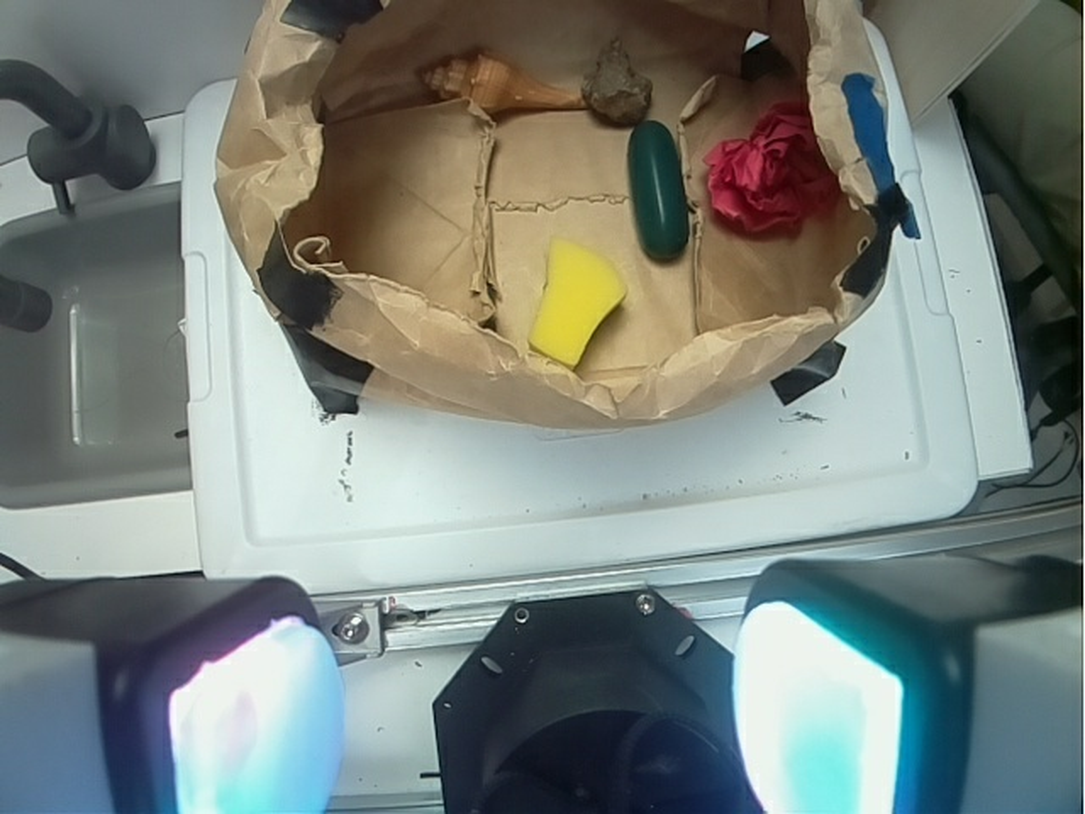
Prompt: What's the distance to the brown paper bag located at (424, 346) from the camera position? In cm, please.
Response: 17 centimetres

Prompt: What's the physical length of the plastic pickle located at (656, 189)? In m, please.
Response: 0.07 metres

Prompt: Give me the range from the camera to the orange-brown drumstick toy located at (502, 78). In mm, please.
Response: 282 millimetres

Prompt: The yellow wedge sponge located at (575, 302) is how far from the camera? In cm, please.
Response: 26 centimetres

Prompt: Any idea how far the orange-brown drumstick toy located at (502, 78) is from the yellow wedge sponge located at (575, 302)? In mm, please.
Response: 127 millimetres

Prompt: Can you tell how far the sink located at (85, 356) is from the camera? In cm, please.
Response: 38 centimetres

